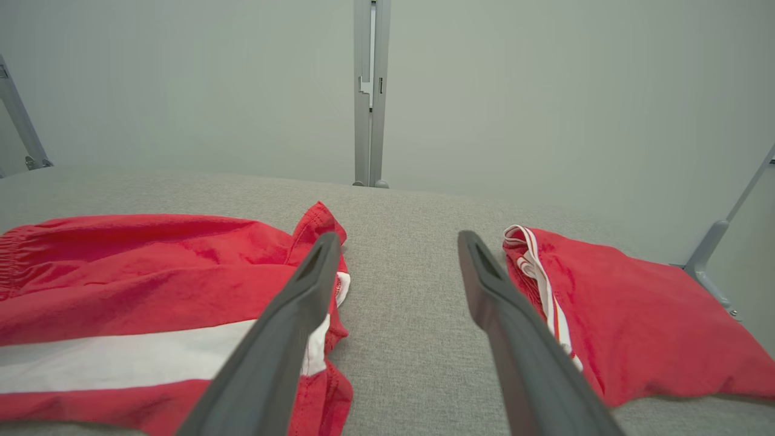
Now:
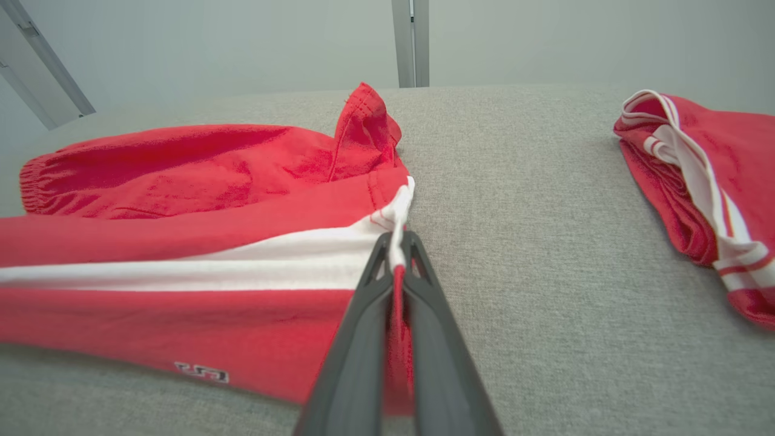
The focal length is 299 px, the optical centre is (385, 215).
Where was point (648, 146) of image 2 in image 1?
[519, 264]
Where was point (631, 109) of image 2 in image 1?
[509, 235]
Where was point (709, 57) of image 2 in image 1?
[597, 180]
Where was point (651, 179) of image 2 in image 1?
[521, 288]
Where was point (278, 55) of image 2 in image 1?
[249, 136]
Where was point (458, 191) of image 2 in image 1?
[383, 287]
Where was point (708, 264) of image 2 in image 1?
hidden
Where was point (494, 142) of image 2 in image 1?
[417, 247]
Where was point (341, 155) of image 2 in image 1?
[294, 253]
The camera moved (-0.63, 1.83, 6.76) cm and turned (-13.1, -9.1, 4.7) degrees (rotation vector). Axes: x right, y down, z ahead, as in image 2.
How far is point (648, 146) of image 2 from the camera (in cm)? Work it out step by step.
Same point in image 1: (519, 264)
Lens distortion: too large to triangulate
Estimated depth ≈ 19.9 cm
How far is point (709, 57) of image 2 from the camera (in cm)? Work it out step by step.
Same point in image 1: (597, 180)
Lens distortion: too large to triangulate
Estimated depth ≈ 56.2 cm
